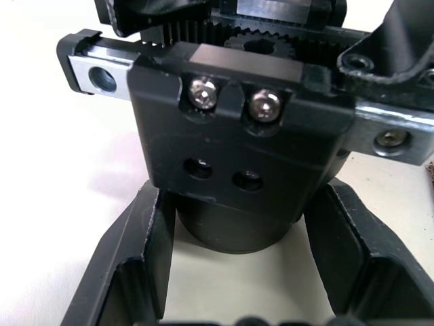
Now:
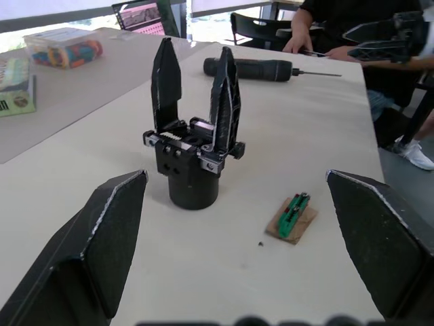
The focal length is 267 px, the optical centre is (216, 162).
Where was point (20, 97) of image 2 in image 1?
out of view
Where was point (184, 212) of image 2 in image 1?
[231, 258]
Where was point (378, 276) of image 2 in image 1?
on the gripper
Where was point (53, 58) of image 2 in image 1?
out of view
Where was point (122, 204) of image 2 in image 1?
on the gripper
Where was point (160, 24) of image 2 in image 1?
out of view
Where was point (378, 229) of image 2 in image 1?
on the gripper
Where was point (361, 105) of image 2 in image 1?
out of view
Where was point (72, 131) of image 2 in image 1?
out of view
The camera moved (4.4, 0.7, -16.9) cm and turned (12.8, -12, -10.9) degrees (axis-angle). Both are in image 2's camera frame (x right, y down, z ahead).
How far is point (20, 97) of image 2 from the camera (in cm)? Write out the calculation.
Match in image 1: out of view, so can't triangulate
Estimated depth ≈ 37.2 cm
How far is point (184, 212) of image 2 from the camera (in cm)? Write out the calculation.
Match in image 1: (231, 258)
Lens distortion: small
With the camera's turn undone = (231, 258) rotated by (-12.8, 12, 10.9) degrees = (266, 344)
Disparity in y = 344 − 212 = 132 px
Pixels from centre = 344 − 162 = 182 px
Depth = (focal length × move down − pixels from centre × move ahead) / disparity = (267 × 0.7 − 182 × (-16.9)) / 132 = (186.9 − (-3075.8)) / 132 = 3262.7 / 132 = 24.7 cm
